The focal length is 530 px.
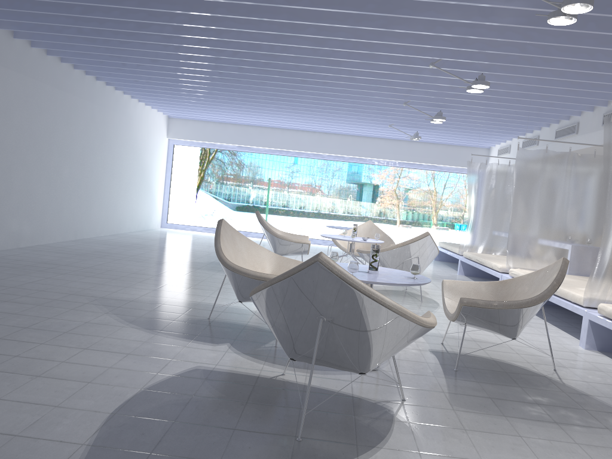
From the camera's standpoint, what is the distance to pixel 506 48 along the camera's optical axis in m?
4.75

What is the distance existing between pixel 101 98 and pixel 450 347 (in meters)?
6.90

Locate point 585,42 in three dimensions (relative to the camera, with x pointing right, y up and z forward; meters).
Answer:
(2.30, 1.54, 4.37)

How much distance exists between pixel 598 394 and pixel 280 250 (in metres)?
4.11

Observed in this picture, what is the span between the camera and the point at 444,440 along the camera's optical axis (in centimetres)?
227

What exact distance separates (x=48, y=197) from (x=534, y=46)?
6144 millimetres

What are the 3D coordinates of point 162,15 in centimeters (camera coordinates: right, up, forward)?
(-133, 198, 491)

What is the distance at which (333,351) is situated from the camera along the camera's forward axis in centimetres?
233

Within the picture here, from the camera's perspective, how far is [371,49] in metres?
5.15

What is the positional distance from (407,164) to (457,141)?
1159mm

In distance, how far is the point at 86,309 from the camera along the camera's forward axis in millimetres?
3858

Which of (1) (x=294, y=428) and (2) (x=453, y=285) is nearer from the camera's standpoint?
(1) (x=294, y=428)

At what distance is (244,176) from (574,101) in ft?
27.9

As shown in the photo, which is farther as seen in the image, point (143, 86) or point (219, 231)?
point (143, 86)

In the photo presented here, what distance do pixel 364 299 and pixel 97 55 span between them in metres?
5.97

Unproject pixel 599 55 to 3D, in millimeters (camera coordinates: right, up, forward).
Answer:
(2607, 1541, 4704)

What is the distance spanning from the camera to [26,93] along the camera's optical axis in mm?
6429

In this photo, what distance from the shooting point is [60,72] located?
7.12m

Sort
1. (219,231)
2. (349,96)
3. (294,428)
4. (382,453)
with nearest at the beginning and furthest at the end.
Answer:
(382,453), (294,428), (219,231), (349,96)

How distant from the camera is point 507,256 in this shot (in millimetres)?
6447

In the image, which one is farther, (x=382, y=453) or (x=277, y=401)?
(x=277, y=401)

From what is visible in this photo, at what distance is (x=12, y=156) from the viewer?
6.28 m

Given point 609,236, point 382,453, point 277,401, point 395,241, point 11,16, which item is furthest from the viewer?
point 395,241
